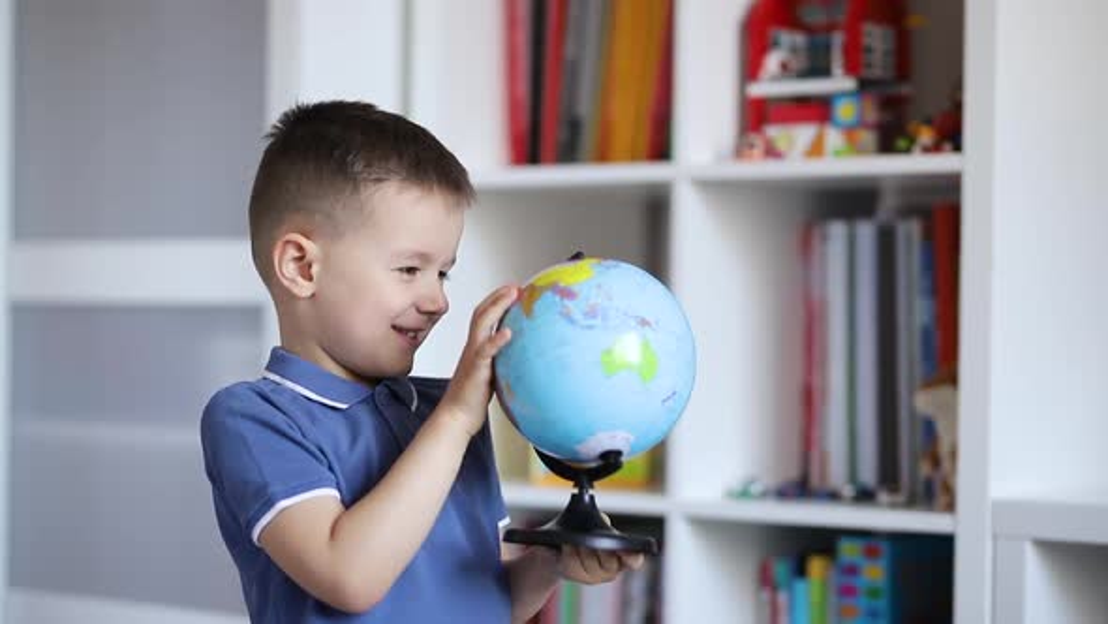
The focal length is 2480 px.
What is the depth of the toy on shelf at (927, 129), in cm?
218.1
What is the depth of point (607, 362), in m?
1.584
